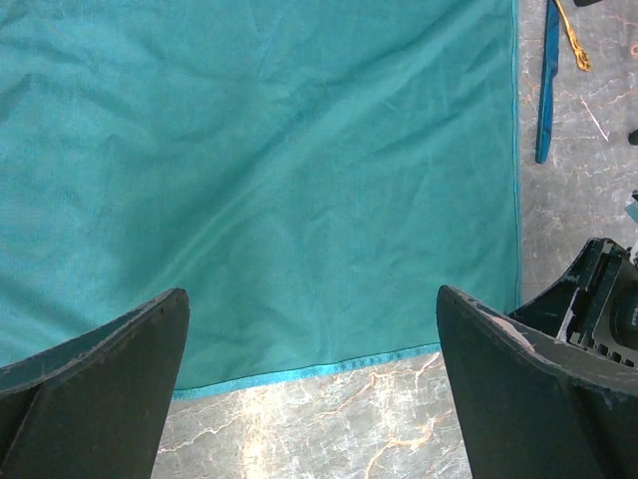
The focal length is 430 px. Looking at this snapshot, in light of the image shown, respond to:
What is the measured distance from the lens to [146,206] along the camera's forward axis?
0.293 m

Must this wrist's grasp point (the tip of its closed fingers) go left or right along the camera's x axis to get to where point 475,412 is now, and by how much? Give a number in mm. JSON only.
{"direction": "right", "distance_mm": 44}

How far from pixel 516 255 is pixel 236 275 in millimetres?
297

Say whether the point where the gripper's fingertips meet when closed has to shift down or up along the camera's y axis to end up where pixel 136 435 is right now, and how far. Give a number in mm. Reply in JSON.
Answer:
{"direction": "down", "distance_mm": 29}

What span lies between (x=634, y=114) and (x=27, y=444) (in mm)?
678

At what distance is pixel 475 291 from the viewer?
42.4 centimetres

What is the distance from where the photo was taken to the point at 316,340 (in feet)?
1.148

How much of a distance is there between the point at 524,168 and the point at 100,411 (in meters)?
0.465

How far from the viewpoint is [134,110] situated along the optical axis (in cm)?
29.0

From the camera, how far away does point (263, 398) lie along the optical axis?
0.331 meters

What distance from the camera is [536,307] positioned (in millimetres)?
403

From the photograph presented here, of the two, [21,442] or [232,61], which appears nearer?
[21,442]

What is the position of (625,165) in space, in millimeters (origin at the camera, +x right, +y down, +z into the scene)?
(381, -92, 534)

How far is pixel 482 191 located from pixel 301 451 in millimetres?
293

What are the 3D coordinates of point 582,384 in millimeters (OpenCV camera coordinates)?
(42, 23, 69)

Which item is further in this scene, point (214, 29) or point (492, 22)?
point (492, 22)

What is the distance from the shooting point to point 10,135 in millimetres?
260

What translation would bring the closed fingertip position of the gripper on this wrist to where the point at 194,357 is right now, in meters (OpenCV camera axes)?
(-0.086, 0.066, 0.159)

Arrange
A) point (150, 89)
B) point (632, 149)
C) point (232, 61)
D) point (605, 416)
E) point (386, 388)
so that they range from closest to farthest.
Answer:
1. point (605, 416)
2. point (150, 89)
3. point (232, 61)
4. point (386, 388)
5. point (632, 149)

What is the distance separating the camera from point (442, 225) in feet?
1.331

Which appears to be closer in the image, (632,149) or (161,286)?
(161,286)

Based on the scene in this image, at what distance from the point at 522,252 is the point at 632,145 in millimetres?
240

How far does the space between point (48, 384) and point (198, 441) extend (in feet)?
0.887

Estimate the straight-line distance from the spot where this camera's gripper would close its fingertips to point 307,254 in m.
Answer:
0.197

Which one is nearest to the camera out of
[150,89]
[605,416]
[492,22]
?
[605,416]

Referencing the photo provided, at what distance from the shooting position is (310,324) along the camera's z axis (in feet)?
1.140

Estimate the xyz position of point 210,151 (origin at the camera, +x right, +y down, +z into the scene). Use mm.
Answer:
(-79, -64, 312)
